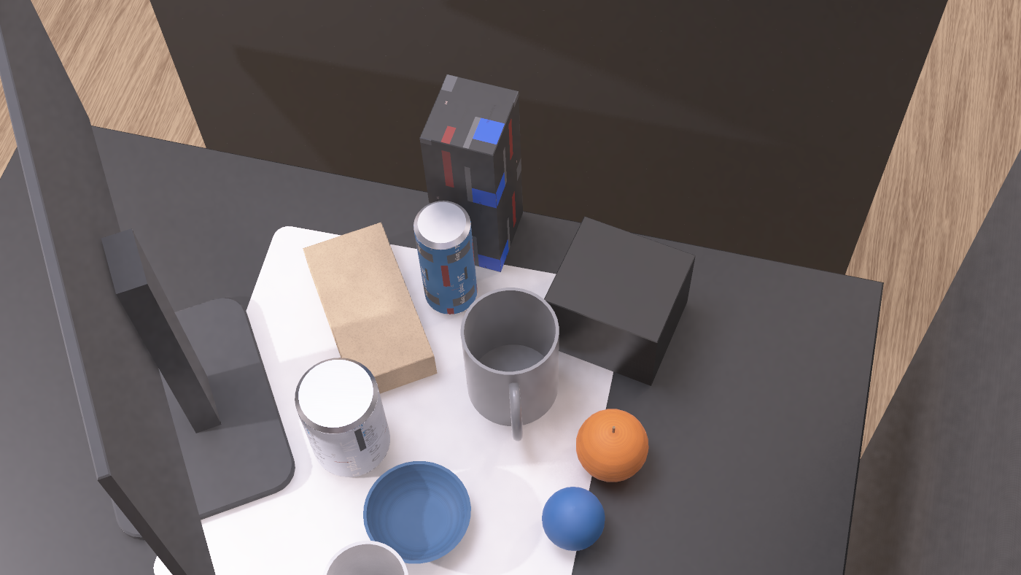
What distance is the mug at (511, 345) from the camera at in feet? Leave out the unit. 4.3
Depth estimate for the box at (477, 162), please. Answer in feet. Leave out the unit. 4.0
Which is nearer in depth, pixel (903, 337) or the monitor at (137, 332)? monitor at (137, 332)
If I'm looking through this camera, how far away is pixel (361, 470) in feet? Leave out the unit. 4.1
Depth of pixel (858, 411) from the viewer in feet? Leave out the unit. 4.2
